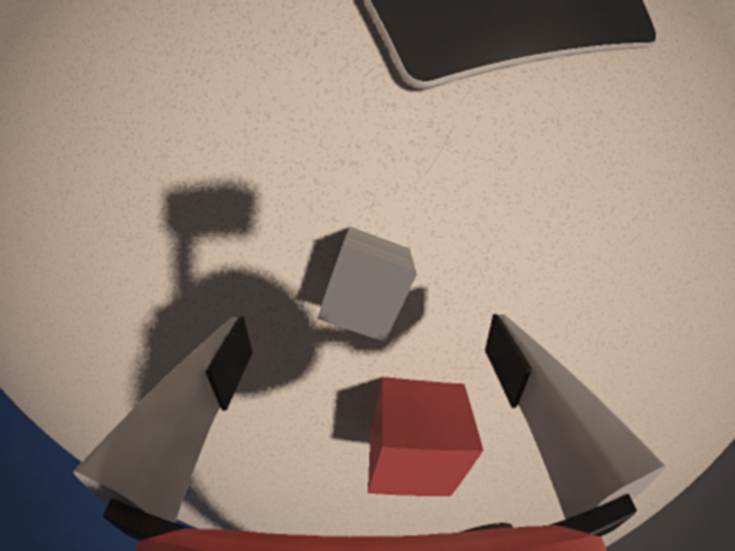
Q: Check whether the cube located at [421, 438] lies at a greater depth than point [79, 434].
a) No
b) Yes
A: a) No
Q: What's the camera's distance to the block located at [368, 284]?
a) 21.9 cm
b) 11.9 cm
A: b) 11.9 cm
Q: I need the actual distance from the block located at [368, 284] to the cube located at [421, 438], not the on-screen one.
a) 3.7 cm
b) 8.2 cm
A: b) 8.2 cm
Q: Estimate the camera's range to point [289, 383].
a) 18.2 cm
b) 38.8 cm
c) 4.0 cm
d) 8.6 cm
A: a) 18.2 cm
Q: Depth reading at point [148, 388]?
a) 5.3 cm
b) 10.2 cm
c) 38.4 cm
d) 19.8 cm
A: d) 19.8 cm
Q: From the camera, how far is point [200, 115]?
a) 7.7 cm
b) 12.1 cm
A: b) 12.1 cm
Q: Determine the distance from point [148, 388] to point [323, 405].
a) 7.6 cm
b) 29.8 cm
c) 15.0 cm
d) 59.1 cm
A: c) 15.0 cm
